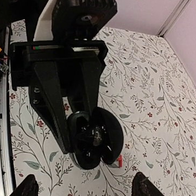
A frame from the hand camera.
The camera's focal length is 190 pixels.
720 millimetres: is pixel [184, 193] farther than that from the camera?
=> no
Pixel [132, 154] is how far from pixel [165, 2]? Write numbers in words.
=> six hundred eighty-eight millimetres
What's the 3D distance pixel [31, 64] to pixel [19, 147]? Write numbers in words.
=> two hundred fifty-four millimetres
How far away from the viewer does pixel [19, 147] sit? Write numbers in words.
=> three hundred forty-four millimetres
